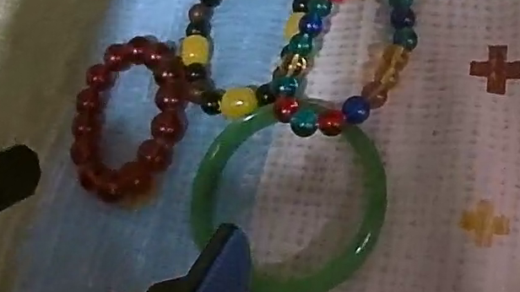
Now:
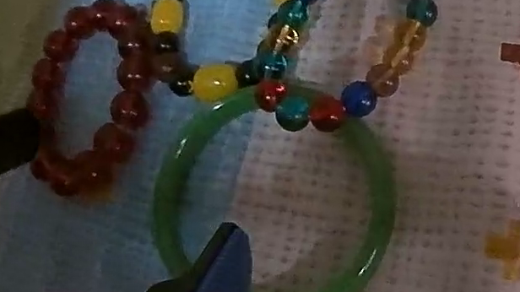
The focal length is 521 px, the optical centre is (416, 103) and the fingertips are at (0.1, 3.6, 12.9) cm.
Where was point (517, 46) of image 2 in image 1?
[483, 63]
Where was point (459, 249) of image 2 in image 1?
[439, 225]
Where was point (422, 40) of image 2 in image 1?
[405, 61]
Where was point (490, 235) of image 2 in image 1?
[464, 212]
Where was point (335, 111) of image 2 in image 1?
[338, 120]
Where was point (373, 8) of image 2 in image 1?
[366, 38]
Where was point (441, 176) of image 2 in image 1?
[424, 168]
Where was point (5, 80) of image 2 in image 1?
[49, 108]
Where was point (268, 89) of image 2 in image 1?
[283, 105]
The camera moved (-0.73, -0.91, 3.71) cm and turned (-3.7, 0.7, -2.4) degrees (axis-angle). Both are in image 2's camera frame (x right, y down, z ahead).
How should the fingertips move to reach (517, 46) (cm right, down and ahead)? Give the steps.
Match in image 1: (483, 63)
Lens distortion: small
Without the rotation = (483, 63) rotated by (3.7, -0.7, 2.4) degrees = (479, 32)
Shift in x = 479 - 517 = -38 px
Pixels from centre = 479 - 416 = 63 px
Depth = (focal length * move right - pixels from centre * move ahead) / shift = (521 * (-0.73) - 63 * 3.71) / (-38) = (-380.33 - 233.73) / (-38) = -614.06 / (-38) = 16.2 cm
Right of the camera = (x - centre x) * depth / focal length = (517 - 416) * 16.2 / 521 = 3.1 cm
Down from the camera = (y - centre y) * depth / focal length = (46 - 103) * 16.2 / 521 = -1.8 cm
Offset = (right, down, depth) - fingertips = (3.1, -1.8, 16.2) - (0.1, 3.6, 12.9) = (3.0, -5.4, 3.3) cm
Is that point where the fingertips would close? no
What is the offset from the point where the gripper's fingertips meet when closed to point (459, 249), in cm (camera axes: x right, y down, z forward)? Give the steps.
Match in image 1: (439, 225)
Lens distortion: small
Without the rotation = (439, 225) rotated by (3.7, -0.7, 2.4) degrees = (428, 191)
Shift in y = 191 - 249 = -58 px
Pixels from centre = 191 - 103 = 88 px
Depth = (focal length * move down - pixels from centre * move ahead) / shift = (521 * (-0.91) - 88 * 3.71) / (-58) = (-474.11 - 326.48) / (-58) = -800.59 / (-58) = 13.8 cm
Right of the camera = (x - centre x) * depth / focal length = (459 - 416) * 13.8 / 521 = 1.1 cm
Down from the camera = (y - centre y) * depth / focal length = (249 - 103) * 13.8 / 521 = 3.9 cm
Offset = (right, down, depth) - fingertips = (1.1, 3.9, 13.8) - (0.1, 3.6, 12.9) = (1.0, 0.3, 0.9) cm
Is that point where the fingertips would close? maybe
